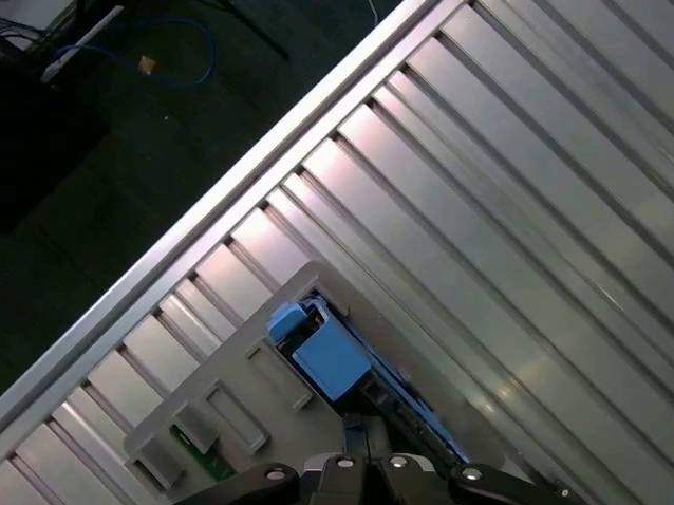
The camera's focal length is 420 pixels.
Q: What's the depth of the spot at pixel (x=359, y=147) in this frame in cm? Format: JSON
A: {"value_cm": 33.6}
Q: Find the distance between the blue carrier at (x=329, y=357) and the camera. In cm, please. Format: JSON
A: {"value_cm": 16.9}
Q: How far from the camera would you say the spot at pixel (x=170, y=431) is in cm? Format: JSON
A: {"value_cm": 28.9}
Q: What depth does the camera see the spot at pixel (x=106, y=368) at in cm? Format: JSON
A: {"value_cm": 32.4}
